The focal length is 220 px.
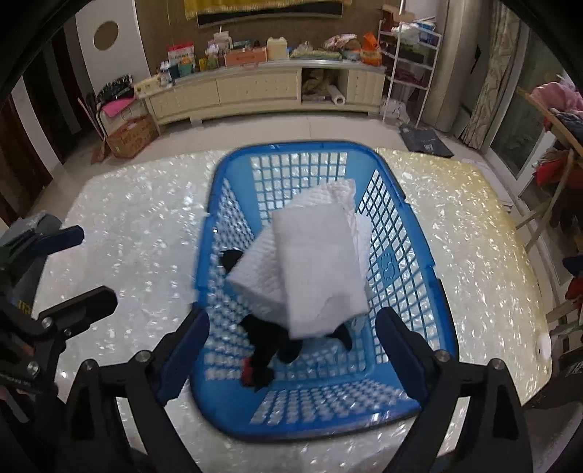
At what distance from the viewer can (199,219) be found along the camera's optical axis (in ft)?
1.08

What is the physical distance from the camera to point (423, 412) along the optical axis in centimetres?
4.2

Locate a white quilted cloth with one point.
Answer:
(255,269)

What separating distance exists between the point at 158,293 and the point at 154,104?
168.7 cm

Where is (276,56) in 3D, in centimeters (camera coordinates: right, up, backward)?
(-10.6, 124.6, -105.4)

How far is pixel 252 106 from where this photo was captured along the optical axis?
1339 mm

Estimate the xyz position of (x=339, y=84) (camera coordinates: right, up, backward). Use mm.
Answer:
(359, 1272, -1374)

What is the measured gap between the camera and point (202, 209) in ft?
1.11

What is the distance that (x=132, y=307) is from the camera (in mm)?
248

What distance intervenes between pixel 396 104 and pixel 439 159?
52.71 inches

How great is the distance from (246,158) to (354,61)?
1.54 meters

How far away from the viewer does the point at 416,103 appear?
132.8cm

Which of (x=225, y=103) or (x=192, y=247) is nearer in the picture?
(x=192, y=247)

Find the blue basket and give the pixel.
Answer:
(212, 291)

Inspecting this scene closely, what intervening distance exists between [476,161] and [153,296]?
2012 mm

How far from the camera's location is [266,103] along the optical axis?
4.353 feet

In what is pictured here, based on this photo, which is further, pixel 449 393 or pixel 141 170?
pixel 141 170

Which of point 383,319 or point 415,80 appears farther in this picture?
point 415,80

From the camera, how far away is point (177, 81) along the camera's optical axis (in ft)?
3.47
